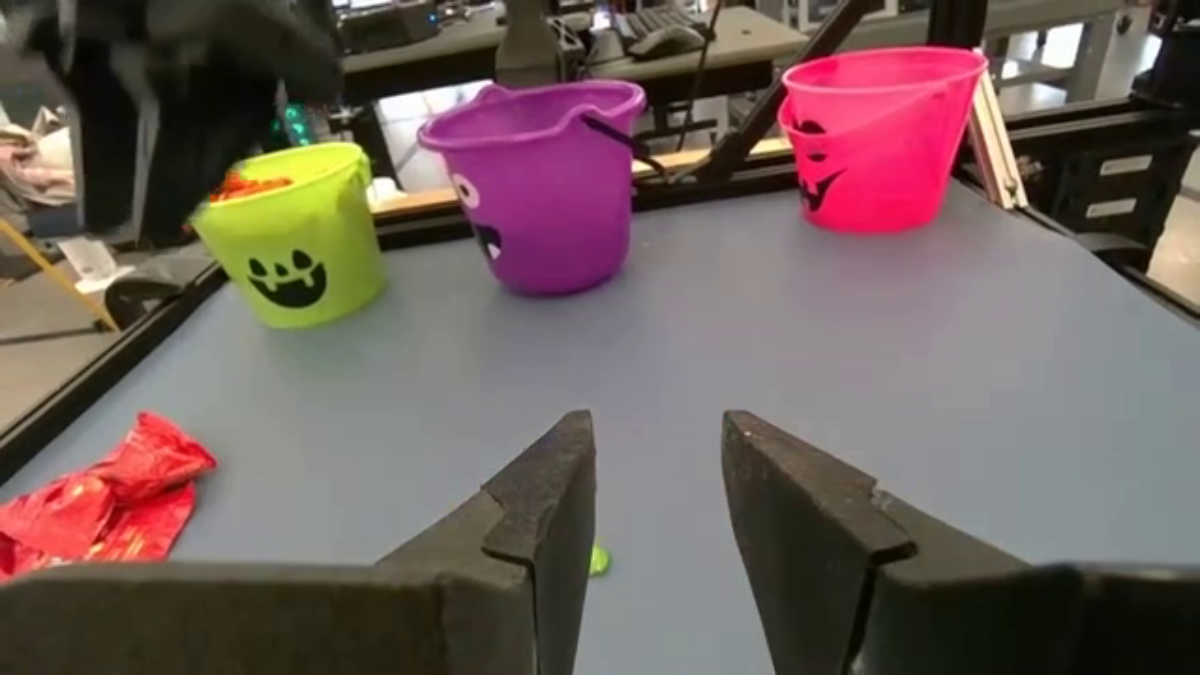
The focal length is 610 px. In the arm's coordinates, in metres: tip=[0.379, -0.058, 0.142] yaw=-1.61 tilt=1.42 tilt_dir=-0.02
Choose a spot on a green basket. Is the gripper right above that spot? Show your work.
Green basket: at (291, 254)
Where the gripper would land: below the image
Offset right in the image ≈ -0.259 m
Offset up in the image ≈ 0.350 m
Image right, in the arm's axes = (cos(yaw), sin(yaw)) = (cos(-1.61), sin(-1.61)) = (-0.039, -0.999)
Image up, in the arm's axes = (-sin(yaw), cos(yaw)) = (0.999, -0.039)
Move = offset right × image right + offset up × image up = -0.259 × (-0.039, -0.999) + 0.350 × (0.999, -0.039) = (0.360, 0.245) m
New position = tip + move = (0.379, -0.058) + (0.360, 0.245) = (0.739, 0.187) m
Distance to move = √(0.360² + 0.245²) = 0.435 m
Lined up (within 0.02 m)? 0.435 ≥ 0.02, so no
